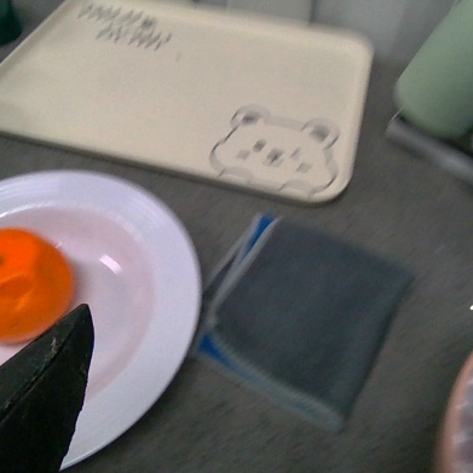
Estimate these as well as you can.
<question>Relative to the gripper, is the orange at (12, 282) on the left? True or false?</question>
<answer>true</answer>
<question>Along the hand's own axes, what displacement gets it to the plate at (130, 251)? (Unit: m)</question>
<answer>Using the gripper's own axes, the move from the fingertips to the plate at (130, 251) is 0.09 m left, 0.14 m down and 0.22 m forward.</answer>
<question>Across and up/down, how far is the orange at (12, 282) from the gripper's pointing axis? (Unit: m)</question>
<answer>The gripper should go 0.15 m left and 0.12 m down.</answer>
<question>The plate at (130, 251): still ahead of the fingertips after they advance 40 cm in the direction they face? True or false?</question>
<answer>false</answer>
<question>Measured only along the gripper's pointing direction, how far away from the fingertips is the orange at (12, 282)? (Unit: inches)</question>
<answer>The orange at (12, 282): 6 in.</answer>
